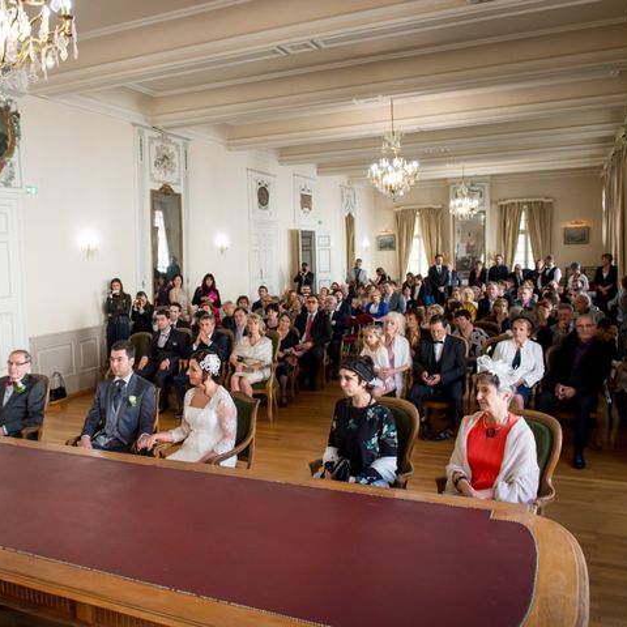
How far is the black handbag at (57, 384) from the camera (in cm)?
879.7
